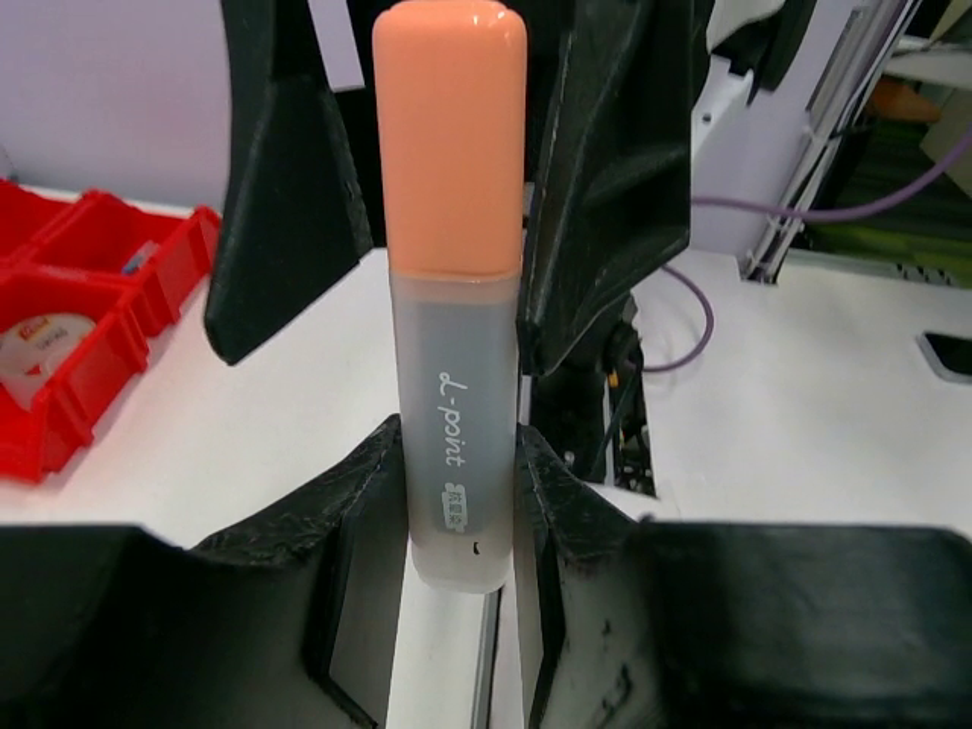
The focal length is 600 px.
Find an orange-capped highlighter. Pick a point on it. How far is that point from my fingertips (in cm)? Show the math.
Where the fingertips would meet: at (461, 436), depth: about 14.9 cm
Orange-capped highlighter: at (450, 56), depth: about 8.9 cm
Forward = object depth - fingertip depth = 8.9 - 14.9 = -6.0 cm
Right of the fingertips: about 0.1 cm
Down from the fingertips: about -6.4 cm
Straight-line distance = sqrt(forward^2 + right^2 + down^2) = sqrt((-6.0)^2 + 0.1^2 + (-6.4)^2) = 8.8 cm
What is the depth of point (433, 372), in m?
0.117
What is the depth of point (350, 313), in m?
0.647
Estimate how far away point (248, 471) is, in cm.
49.5
